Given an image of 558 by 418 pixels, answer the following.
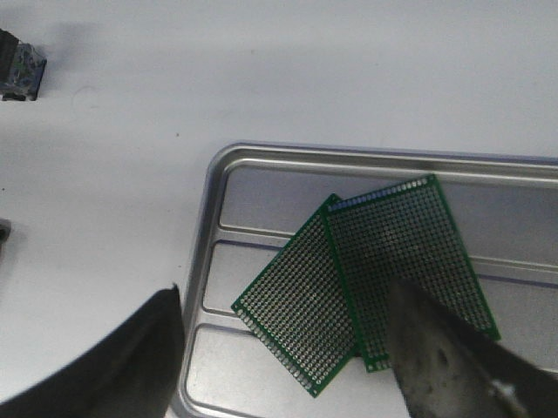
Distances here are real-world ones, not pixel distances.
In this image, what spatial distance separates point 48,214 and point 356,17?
224 millimetres

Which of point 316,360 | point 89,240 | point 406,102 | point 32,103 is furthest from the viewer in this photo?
point 32,103

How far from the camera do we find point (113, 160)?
271 millimetres

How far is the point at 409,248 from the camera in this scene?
0.211m

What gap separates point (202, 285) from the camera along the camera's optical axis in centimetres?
23.1

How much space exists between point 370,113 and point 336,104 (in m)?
0.020

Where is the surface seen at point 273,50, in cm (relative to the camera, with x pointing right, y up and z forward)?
(-0.2, 9.1, 26.4)

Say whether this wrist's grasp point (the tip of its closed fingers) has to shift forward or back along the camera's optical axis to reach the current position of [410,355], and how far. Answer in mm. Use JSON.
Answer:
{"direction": "back", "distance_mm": 17}

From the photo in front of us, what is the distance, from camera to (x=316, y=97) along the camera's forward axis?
0.815 ft

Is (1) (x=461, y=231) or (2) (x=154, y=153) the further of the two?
(2) (x=154, y=153)

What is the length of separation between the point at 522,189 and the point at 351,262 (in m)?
0.088

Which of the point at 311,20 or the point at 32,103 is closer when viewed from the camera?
the point at 311,20

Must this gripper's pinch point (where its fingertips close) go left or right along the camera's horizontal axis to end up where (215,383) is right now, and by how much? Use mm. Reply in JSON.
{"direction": "left", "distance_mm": 33}

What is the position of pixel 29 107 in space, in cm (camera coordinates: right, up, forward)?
(-17.1, 6.3, 29.9)

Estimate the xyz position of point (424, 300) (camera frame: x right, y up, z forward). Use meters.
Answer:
(0.034, -0.023, 0.099)

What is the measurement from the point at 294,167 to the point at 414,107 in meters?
0.072

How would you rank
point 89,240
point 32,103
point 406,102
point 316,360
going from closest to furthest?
1. point 316,360
2. point 406,102
3. point 89,240
4. point 32,103

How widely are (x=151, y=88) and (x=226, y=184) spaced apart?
0.089 meters

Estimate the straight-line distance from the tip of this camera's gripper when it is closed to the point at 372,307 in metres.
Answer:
0.102

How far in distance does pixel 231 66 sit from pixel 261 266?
0.415ft

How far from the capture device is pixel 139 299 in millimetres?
241

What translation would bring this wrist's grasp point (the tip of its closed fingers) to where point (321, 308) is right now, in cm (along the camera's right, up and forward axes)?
(1.9, -2.2, 9.6)

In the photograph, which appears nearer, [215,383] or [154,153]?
[215,383]

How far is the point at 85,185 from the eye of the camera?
27.1 centimetres

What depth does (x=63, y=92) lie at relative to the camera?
0.969ft

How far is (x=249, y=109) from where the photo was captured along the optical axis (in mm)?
257

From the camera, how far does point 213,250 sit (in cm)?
23.6
